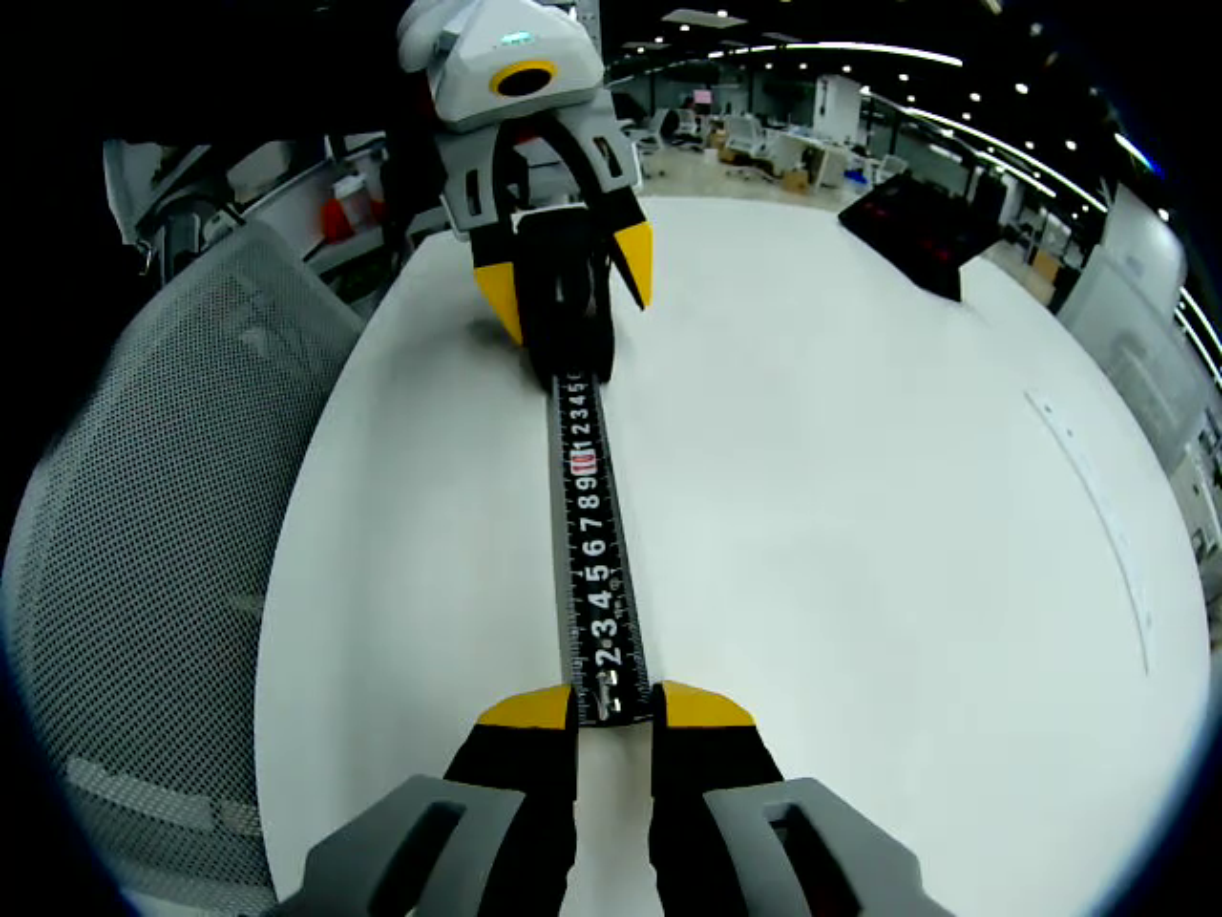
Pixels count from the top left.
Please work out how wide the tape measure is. ~0.9 inches
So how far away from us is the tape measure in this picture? ~4.6 inches
